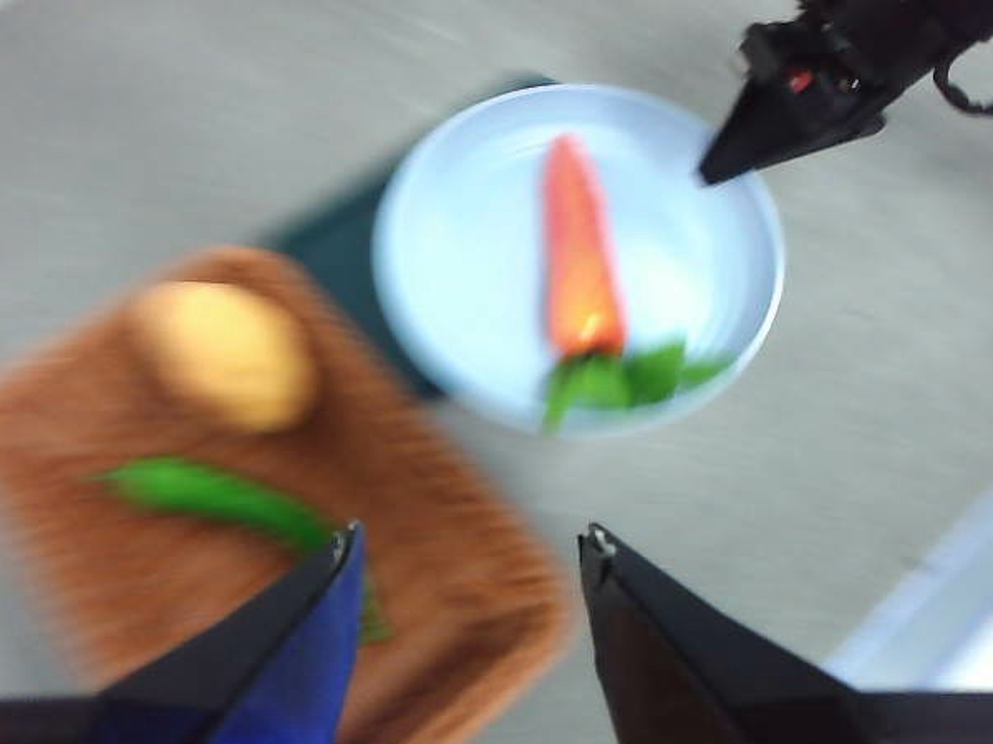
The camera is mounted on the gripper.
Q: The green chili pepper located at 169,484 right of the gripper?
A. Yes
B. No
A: B. No
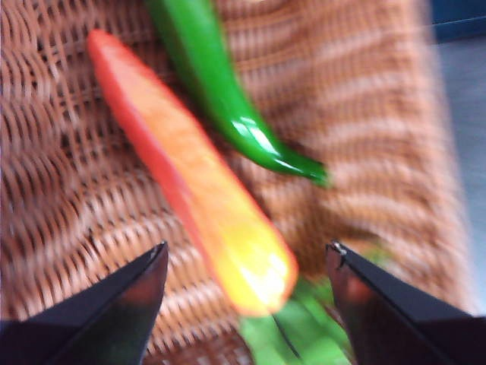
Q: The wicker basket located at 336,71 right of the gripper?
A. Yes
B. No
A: A. Yes
